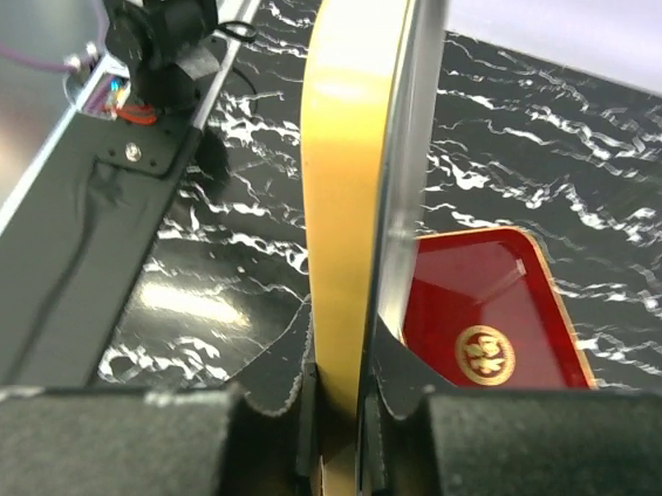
<question>camera to the spot at (181, 121) distance pls
(Unit: meters) Just the number.</question>
<answer>0.471</answer>
<question>What distance is there between the spot at (587, 128) and the spot at (335, 469), in meters? Just the number.</question>
<answer>0.605</answer>
<question>How much distance separates the camera from the spot at (198, 60), in meters? Just the number.</question>
<answer>0.437</answer>
<question>So how far away from us is the spot at (335, 469) in this picture, in meters? Just the number.</question>
<answer>0.106</answer>
<question>For this image, is the camera closer to the spot at (601, 439) or not, when compared with the spot at (162, 255)?</question>
<answer>Yes</answer>
